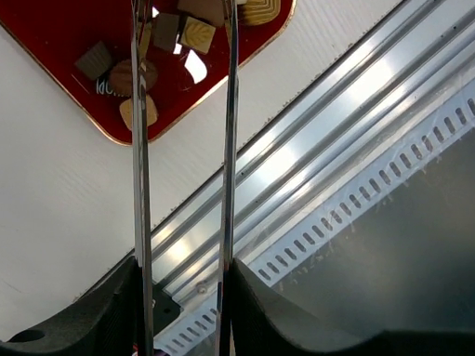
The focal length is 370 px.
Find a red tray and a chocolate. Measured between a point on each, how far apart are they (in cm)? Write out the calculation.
Red tray: pixel (57, 28), depth: about 25.2 cm
Chocolate: pixel (94, 62), depth: about 25.1 cm
Offset across the image: about 3.6 cm
Depth offset = 25.2 - 25.1 = 0.1 cm
Straight-line distance = sqrt(offset across the image^2 + depth offset^2) = sqrt(3.6^2 + 0.1^2) = 3.6 cm
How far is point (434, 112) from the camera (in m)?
0.306
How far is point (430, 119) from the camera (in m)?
0.308
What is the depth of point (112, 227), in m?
0.328
